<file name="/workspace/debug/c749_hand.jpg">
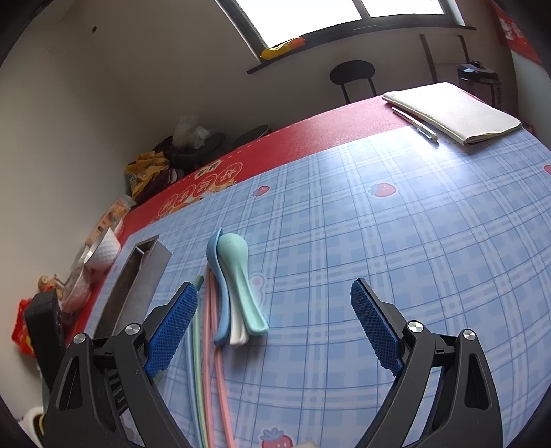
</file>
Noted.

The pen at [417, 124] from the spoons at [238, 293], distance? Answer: Looks like 336 mm.
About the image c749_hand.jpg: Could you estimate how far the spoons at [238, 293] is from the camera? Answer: I'd say 192 mm.
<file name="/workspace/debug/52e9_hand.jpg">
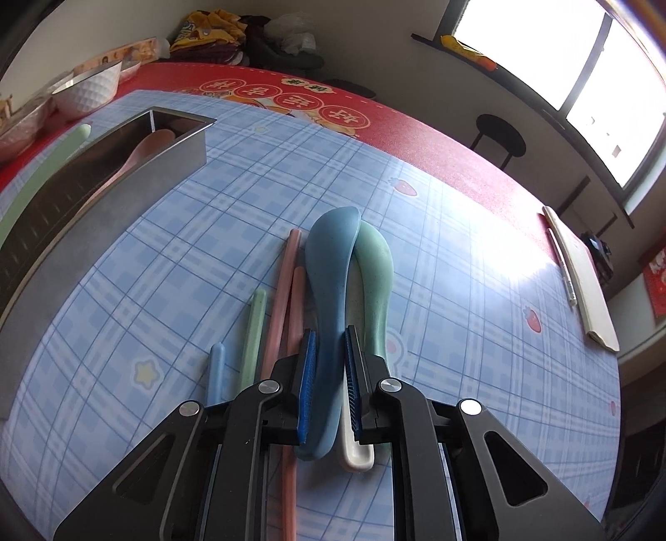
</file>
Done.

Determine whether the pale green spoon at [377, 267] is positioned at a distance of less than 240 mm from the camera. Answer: Yes
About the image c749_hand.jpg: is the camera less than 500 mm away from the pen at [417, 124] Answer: Yes
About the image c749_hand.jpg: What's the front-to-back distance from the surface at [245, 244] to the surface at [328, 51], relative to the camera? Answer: Just about 558 mm.
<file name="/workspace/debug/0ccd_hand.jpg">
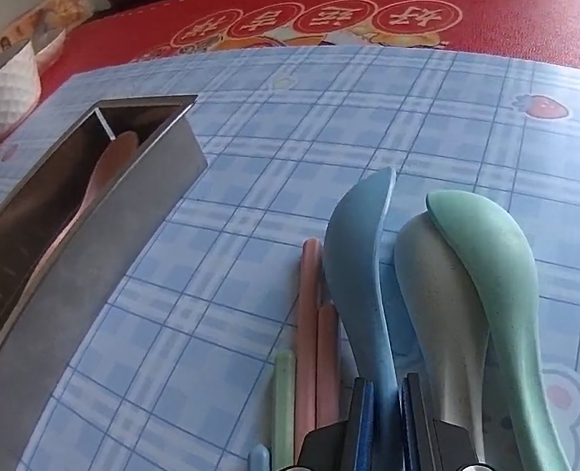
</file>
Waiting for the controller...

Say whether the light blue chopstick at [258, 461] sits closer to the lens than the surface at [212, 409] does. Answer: Yes
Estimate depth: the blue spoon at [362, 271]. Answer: It's roughly 133 mm from the lens.
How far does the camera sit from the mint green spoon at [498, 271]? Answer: The depth is 121 mm.
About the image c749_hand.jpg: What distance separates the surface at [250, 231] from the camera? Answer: The depth is 269 mm.
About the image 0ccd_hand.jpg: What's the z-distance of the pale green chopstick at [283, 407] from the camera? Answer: Roughly 134 mm from the viewpoint.
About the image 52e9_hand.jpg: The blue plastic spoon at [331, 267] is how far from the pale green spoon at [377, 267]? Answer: Roughly 25 mm in a straight line.
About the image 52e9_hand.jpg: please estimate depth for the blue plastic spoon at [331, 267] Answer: I'd say 134 mm.
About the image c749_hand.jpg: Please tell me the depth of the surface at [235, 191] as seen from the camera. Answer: Its depth is about 370 mm.
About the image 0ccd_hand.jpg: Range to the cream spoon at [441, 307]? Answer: I'd estimate 127 mm.
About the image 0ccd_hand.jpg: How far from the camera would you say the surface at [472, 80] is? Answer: About 234 mm.
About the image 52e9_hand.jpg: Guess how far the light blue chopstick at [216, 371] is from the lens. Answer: Close to 105 mm.
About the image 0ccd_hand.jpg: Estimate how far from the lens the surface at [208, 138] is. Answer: About 261 mm.
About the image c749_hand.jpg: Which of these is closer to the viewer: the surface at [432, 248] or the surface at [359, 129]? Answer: the surface at [432, 248]
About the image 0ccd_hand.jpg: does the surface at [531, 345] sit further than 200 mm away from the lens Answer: No
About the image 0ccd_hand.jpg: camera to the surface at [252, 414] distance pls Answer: Roughly 139 mm.
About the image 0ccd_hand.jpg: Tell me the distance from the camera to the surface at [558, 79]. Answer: I'd estimate 220 mm.
